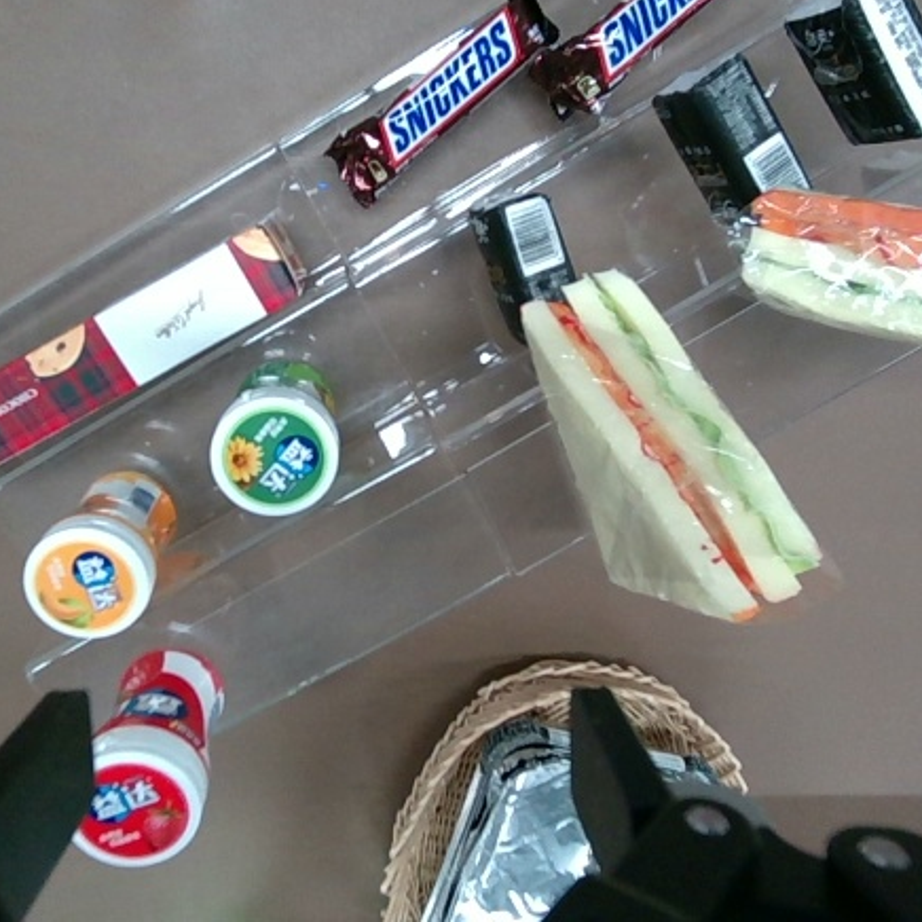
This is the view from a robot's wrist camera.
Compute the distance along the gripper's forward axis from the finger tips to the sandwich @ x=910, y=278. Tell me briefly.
About 168 mm.
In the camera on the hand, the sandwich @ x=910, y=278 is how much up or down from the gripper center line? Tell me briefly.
85 mm up in the tool frame.
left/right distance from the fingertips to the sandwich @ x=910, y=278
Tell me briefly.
Best guess: 208 mm right.
